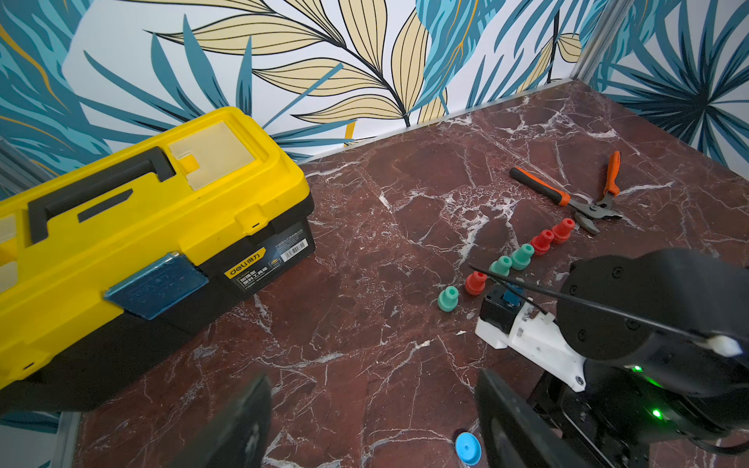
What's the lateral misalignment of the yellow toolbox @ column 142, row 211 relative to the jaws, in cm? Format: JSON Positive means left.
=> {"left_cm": 22.4}
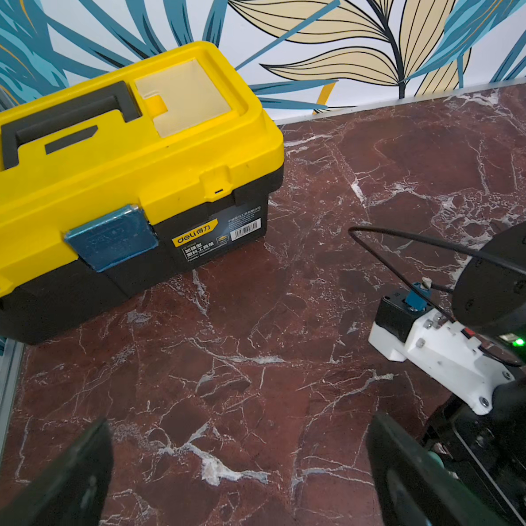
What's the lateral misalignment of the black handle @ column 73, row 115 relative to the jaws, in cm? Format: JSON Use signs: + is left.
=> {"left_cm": 16.2}
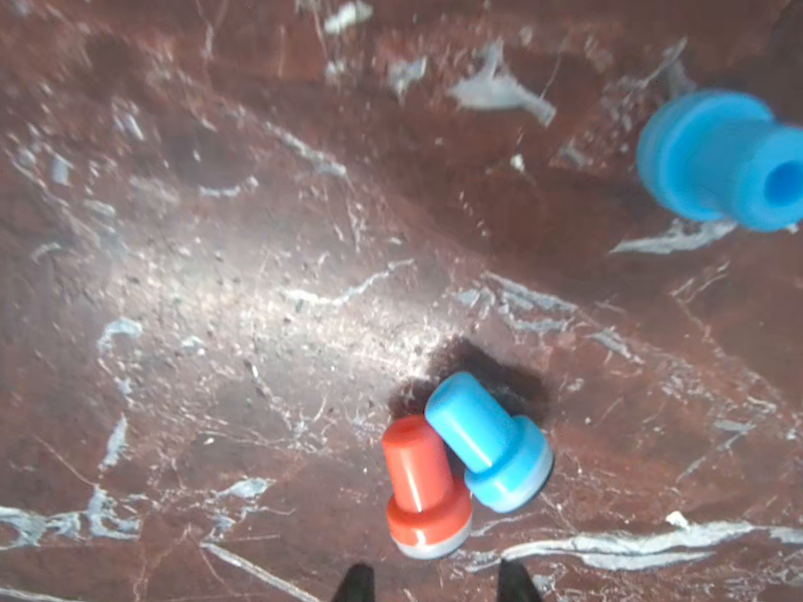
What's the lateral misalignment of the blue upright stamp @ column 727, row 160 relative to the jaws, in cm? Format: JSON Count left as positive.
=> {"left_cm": -5.6}
